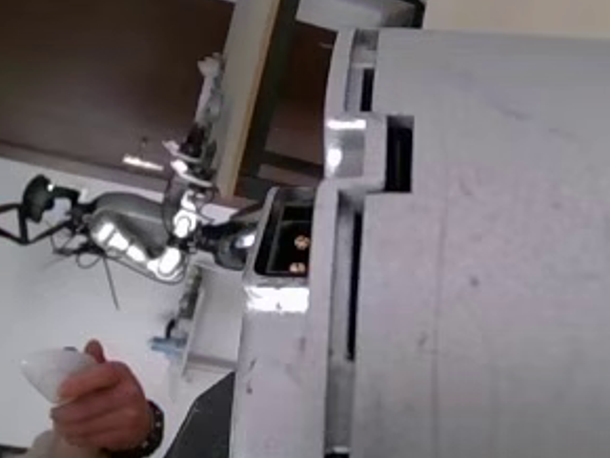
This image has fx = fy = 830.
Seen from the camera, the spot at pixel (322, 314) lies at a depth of 6.3 centimeters.
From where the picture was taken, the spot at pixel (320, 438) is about 6.0 centimeters away.
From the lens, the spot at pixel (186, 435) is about 8.0 centimeters away.
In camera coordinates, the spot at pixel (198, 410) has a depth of 8.3 centimeters.
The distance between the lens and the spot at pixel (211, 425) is 8.0 centimeters.
